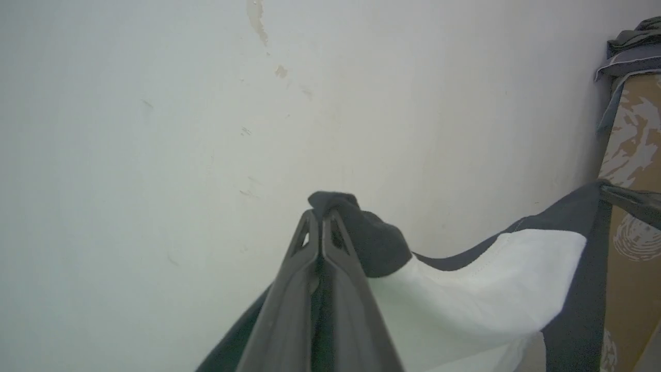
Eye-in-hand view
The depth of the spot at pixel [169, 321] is 0.386 metres.
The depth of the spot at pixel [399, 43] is 0.424 metres.
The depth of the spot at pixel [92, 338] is 0.350 metres.
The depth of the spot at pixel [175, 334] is 0.394 metres.
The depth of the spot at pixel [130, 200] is 0.330 metres.
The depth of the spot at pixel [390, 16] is 0.407 metres.
